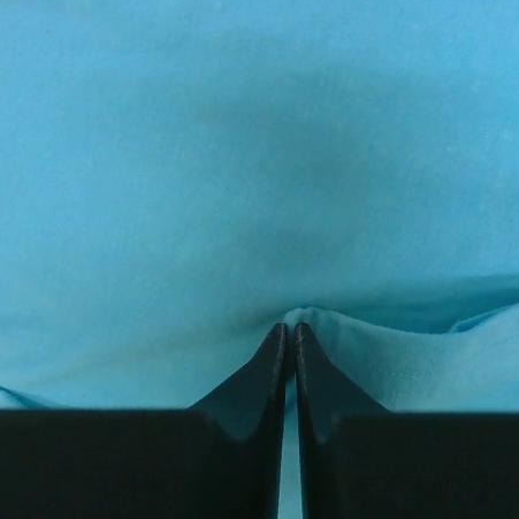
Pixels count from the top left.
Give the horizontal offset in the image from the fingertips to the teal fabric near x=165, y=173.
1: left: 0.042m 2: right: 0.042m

1

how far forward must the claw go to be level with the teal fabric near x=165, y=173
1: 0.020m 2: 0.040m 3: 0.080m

2

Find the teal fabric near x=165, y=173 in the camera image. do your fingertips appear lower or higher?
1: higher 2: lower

2

